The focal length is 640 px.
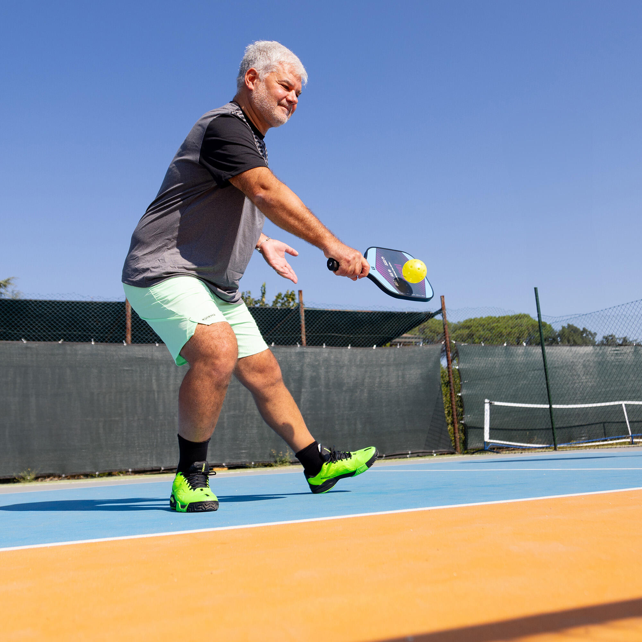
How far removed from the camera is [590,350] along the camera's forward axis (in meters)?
9.39

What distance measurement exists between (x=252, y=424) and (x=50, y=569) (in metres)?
5.94

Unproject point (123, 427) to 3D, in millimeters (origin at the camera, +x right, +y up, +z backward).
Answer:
(-2057, -1110, -6645)

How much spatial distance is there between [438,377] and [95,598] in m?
7.51

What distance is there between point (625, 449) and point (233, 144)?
7102 mm

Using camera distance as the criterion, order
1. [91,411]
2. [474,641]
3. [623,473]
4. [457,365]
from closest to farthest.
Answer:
[474,641] → [623,473] → [91,411] → [457,365]

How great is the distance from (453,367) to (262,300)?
6327 mm

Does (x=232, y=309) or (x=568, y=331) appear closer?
(x=232, y=309)

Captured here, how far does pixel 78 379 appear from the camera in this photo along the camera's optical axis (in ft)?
21.5

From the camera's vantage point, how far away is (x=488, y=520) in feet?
5.48

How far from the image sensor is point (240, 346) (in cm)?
285

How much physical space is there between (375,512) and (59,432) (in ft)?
17.0

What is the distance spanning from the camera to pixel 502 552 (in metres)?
1.22

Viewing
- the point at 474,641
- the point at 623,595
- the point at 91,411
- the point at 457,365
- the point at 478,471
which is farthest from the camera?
the point at 457,365

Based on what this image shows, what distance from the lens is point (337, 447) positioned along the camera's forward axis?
25.2ft

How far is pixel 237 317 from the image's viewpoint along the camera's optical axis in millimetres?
2912

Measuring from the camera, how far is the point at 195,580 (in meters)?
1.13

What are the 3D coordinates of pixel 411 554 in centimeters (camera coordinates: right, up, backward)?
(18, -46, -127)

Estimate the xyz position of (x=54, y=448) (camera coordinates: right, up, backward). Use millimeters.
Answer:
(-2642, -1266, -6309)

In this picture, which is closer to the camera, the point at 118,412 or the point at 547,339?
the point at 118,412

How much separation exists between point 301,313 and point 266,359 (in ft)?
16.3

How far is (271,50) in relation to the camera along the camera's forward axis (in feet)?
8.95

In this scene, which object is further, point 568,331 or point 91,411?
point 568,331
